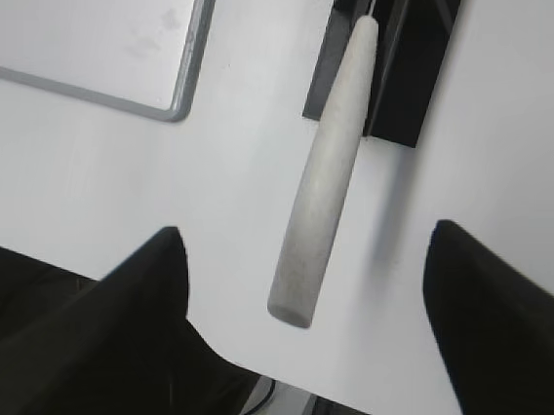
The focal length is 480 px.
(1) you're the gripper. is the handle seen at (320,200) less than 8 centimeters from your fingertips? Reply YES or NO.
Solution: YES
